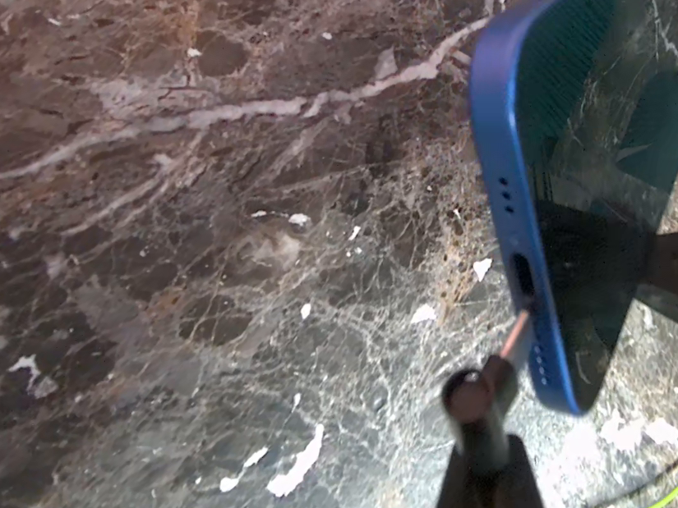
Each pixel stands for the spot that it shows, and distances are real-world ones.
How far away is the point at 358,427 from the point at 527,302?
12.4 cm

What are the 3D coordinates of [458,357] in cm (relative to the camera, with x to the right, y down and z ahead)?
(4.4, 3.5, 20.5)

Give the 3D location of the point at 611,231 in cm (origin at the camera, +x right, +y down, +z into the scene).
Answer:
(5.3, -0.3, 10.0)

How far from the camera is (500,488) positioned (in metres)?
0.08

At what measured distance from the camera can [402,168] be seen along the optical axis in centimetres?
21.0

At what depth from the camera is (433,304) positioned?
0.676 feet

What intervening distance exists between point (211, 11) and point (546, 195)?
0.544 ft

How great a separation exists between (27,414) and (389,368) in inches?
3.91

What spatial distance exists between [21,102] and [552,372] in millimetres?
176

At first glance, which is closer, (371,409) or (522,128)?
(522,128)

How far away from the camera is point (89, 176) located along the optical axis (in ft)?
0.64

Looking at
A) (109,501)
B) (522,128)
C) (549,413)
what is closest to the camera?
(522,128)

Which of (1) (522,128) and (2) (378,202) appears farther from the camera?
(2) (378,202)

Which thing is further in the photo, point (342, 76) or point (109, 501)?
point (342, 76)

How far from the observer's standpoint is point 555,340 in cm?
8.5

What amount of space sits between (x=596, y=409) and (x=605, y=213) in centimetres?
14.1

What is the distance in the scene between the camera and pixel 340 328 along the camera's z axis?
201 millimetres

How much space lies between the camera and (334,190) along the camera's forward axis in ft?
0.67

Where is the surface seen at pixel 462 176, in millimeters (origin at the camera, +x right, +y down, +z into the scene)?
(48, -28, 213)

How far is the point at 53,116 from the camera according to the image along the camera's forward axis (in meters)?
0.20

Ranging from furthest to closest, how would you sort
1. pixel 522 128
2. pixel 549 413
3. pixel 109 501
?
pixel 549 413 → pixel 109 501 → pixel 522 128

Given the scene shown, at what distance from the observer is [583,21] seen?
8.1cm
